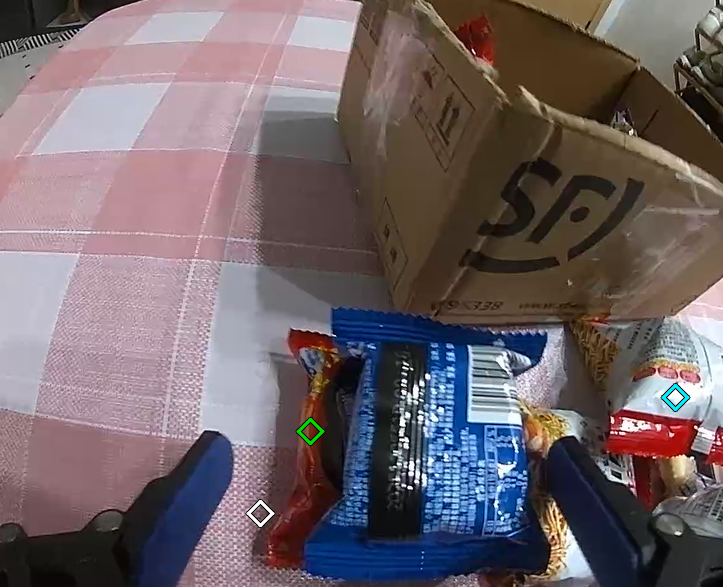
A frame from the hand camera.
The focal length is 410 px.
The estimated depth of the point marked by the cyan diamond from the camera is 130 mm.
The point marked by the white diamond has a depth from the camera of 143 mm.
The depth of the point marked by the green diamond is 139 mm.
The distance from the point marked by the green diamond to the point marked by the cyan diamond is 151 mm.
